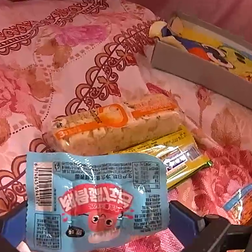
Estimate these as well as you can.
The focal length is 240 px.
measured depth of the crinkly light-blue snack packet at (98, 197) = 14 centimetres
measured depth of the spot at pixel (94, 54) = 29 centimetres
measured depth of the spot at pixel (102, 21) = 36 centimetres
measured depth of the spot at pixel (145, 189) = 14 centimetres
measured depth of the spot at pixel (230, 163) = 27 centimetres
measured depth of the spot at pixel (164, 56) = 30 centimetres
